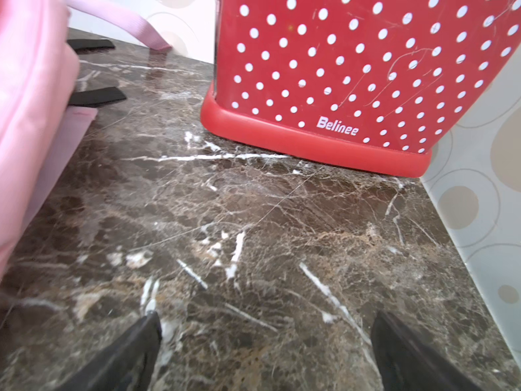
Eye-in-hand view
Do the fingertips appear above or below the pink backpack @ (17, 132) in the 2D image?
The fingertips appear below the pink backpack @ (17, 132) in the 2D image.
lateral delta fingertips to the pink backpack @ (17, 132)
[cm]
14.0 centimetres left to line up with the pink backpack @ (17, 132).
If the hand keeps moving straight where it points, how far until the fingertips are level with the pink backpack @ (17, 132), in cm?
Around 6.3 centimetres forward.
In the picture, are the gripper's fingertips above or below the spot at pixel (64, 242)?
In the picture, the gripper's fingertips are below the spot at pixel (64, 242).
